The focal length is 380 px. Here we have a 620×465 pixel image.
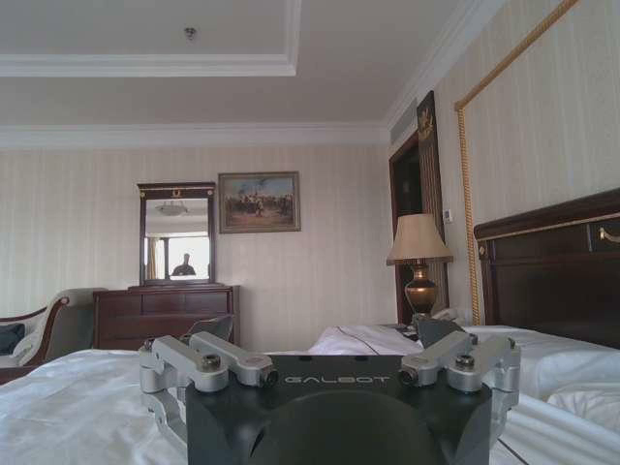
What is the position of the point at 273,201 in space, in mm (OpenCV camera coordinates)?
(-322, -339, 3810)

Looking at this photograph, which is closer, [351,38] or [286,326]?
[351,38]

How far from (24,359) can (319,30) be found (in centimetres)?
317.3

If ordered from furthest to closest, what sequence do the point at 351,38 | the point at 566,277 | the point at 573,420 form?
the point at 351,38, the point at 566,277, the point at 573,420

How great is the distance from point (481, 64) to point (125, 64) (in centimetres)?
247.3

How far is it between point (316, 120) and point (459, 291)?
2249 mm

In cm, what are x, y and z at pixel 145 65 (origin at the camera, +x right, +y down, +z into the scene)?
(-120.9, -128.1, 284.4)

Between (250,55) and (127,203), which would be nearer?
(250,55)

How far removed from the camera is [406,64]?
2865mm

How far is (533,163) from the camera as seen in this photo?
169.5 cm

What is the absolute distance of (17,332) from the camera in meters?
3.094

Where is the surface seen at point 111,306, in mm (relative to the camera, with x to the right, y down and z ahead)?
(-1615, 599, 3138)

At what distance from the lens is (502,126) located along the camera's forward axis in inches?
75.94

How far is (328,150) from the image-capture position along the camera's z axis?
12.846 ft

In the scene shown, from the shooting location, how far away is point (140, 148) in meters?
3.789

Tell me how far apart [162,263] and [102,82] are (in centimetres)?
164.1

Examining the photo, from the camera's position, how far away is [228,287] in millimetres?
3225

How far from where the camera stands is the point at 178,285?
3573mm

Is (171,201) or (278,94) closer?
(278,94)

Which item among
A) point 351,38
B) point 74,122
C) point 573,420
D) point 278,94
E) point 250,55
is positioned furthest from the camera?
point 74,122

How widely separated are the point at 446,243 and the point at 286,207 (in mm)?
1695

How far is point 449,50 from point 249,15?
1.330 metres

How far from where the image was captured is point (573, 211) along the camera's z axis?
1.384 meters
